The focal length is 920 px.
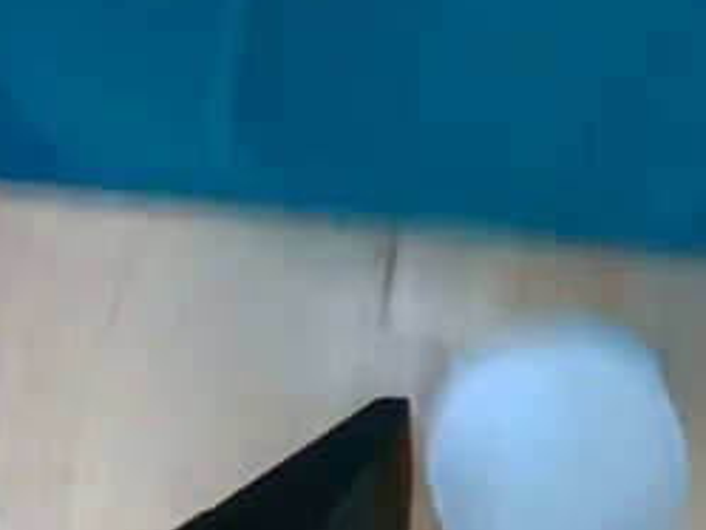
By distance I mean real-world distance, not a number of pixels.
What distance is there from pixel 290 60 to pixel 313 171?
0.02 metres

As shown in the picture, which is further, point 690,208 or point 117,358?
point 117,358

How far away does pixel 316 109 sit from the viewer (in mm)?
167

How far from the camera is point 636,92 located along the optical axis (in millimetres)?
153

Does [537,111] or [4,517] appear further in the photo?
[4,517]

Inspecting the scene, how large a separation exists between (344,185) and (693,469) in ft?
0.25

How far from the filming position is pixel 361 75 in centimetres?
16.6

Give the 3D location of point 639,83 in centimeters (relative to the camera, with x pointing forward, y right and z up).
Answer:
(15.3, 4.9, 3.1)

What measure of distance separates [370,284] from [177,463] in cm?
4.7

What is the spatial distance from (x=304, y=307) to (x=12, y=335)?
5.5 cm

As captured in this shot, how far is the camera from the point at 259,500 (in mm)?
80

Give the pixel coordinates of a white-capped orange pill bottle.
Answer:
[554,463]

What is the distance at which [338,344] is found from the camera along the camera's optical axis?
163mm

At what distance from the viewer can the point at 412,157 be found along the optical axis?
0.532 feet

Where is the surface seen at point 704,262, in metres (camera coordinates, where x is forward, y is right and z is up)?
(0.147, 0.059, 0.001)

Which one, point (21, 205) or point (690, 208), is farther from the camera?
point (21, 205)

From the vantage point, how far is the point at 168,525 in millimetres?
168

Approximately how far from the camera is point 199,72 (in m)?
0.16
